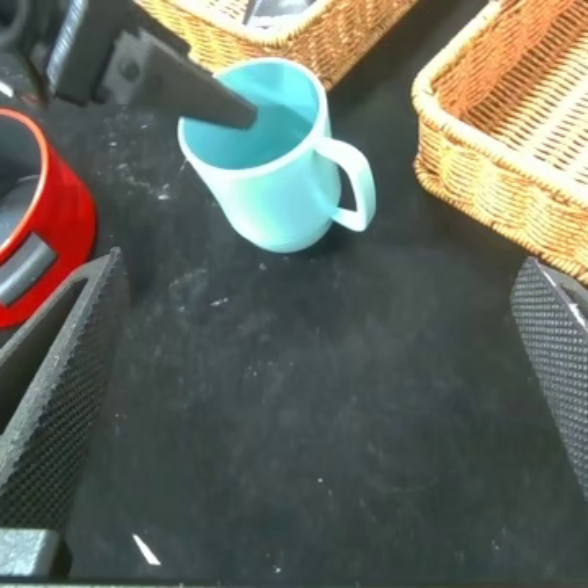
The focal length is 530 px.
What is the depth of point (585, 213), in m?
0.248
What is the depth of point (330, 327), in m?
0.319
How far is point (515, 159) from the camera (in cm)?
25.7
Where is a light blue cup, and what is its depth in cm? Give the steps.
Location: (278, 218)
Endpoints: (215, 196), (329, 129)
Span in pixels = √((329 − 215)² + (196 − 129)²) = 132 px
True span ≈ 6.9 cm
Distance from the camera = focal length × true span ÷ span in pixels = 530 × 6.9 ÷ 132 = 27.7 cm
